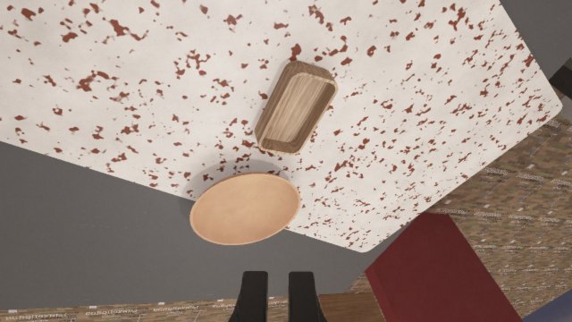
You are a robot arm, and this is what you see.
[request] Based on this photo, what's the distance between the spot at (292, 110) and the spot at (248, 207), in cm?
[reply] 15.2 centimeters
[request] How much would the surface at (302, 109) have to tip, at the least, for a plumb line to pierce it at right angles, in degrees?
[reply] 0°
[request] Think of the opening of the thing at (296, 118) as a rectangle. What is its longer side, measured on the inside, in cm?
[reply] 8.9 centimeters
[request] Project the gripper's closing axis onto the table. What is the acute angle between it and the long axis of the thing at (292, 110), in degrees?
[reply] 66°
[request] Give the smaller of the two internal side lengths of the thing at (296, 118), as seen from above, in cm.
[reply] 4.5 centimeters
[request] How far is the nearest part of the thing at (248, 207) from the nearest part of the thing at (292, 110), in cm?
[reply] 2.7 centimeters
